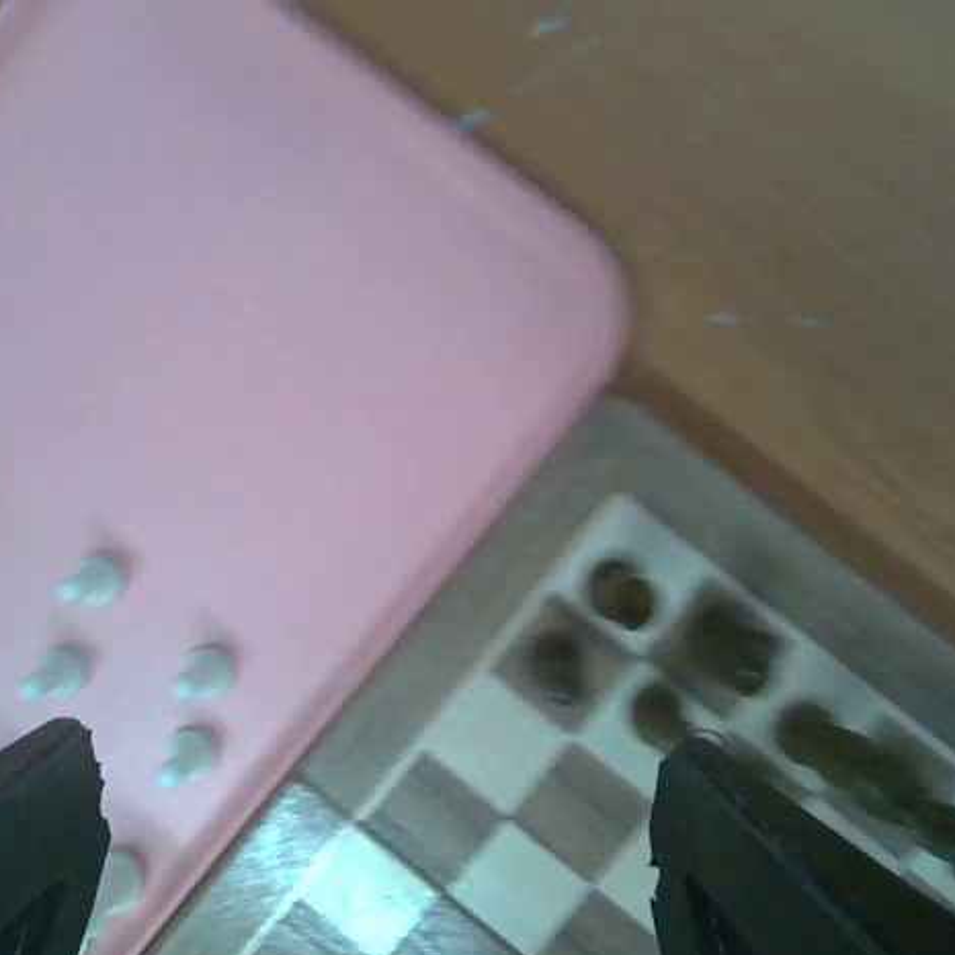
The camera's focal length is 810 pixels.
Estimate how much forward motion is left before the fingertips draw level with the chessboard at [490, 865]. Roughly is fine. 9 centimetres or so.
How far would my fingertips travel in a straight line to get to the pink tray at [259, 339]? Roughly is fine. Around 18 centimetres to the pink tray at [259, 339].
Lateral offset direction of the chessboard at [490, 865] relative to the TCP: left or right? Going by the photo, right.
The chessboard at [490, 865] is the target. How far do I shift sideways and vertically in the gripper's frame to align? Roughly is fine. You'd move 3 centimetres right and 13 centimetres down.
